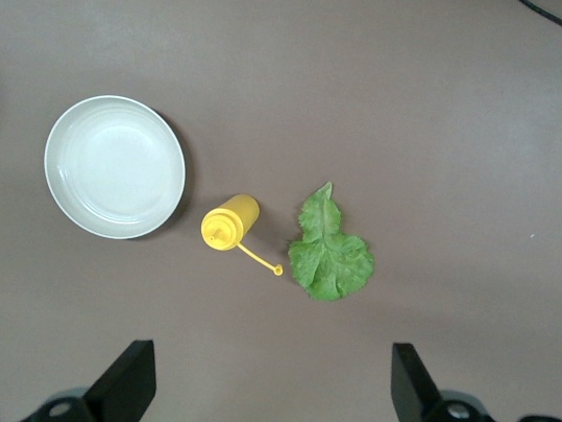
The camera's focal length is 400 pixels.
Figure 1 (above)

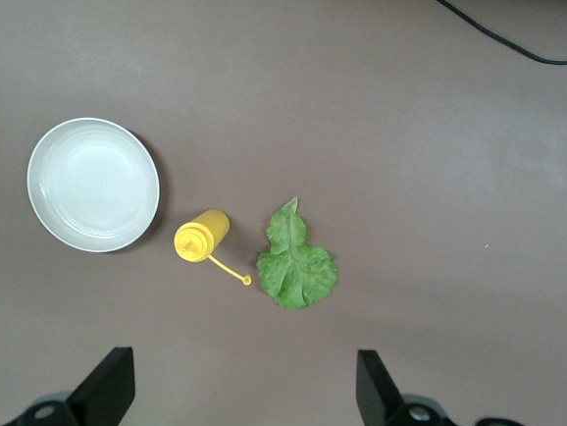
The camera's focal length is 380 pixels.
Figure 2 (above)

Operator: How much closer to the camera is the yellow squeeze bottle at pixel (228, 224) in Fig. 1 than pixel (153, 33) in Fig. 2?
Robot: 4.1 inches
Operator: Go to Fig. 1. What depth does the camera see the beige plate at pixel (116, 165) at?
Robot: Approximately 23.2 inches
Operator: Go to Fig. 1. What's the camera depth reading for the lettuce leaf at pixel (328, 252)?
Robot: Approximately 22.5 inches
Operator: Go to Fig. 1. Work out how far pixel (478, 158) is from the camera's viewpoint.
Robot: Approximately 21.5 inches
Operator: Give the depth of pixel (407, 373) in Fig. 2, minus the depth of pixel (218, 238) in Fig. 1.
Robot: 6.9 inches
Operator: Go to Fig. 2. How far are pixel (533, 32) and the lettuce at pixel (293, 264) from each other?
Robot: Approximately 18.5 inches
